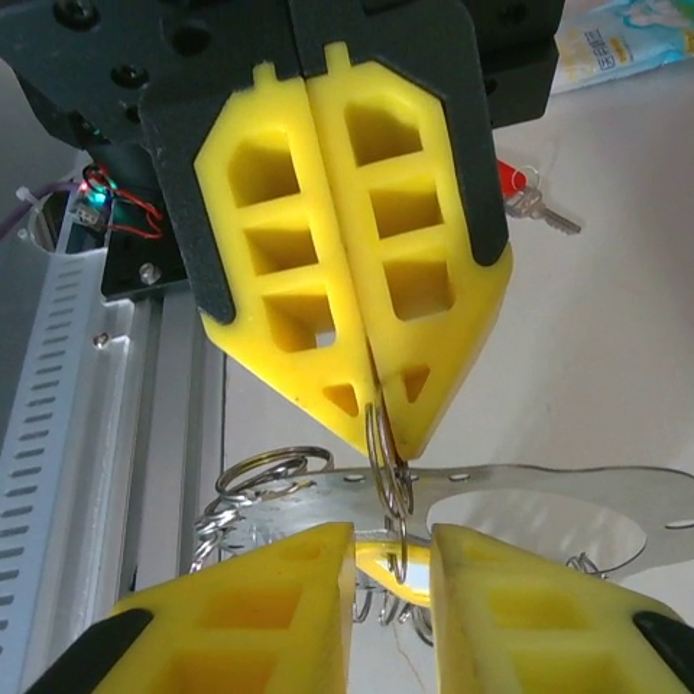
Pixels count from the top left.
1. A vertical line starts at the photo's centre and slides sideways. To reach a side edge without ever crossing the blue-printed packet near x=628, y=36, which way should it slide, left or right?
1. right
2. left
2. left
2. Would a small leftward shift of the gripper, as seen by the wrist camera, take it toward or away from the red-headed key near x=512, y=180?
1. away from
2. toward
1. away from
3. If the blue-printed packet near x=628, y=36 got shoved away from the red-headed key near x=512, y=180, would it move to the right from the camera's view?
1. no
2. yes
2. yes
